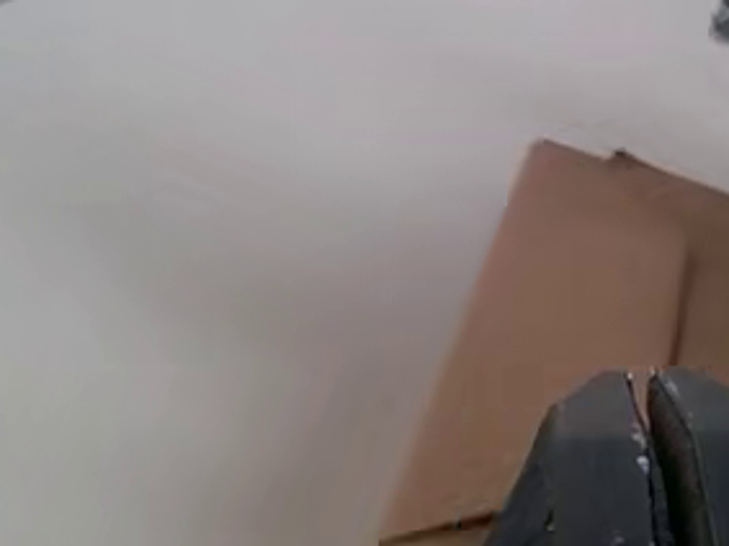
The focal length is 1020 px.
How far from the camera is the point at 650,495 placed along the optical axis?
0.221 ft

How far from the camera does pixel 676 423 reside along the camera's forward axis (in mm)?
75

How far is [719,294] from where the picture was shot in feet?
0.574

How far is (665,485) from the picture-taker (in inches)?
2.80
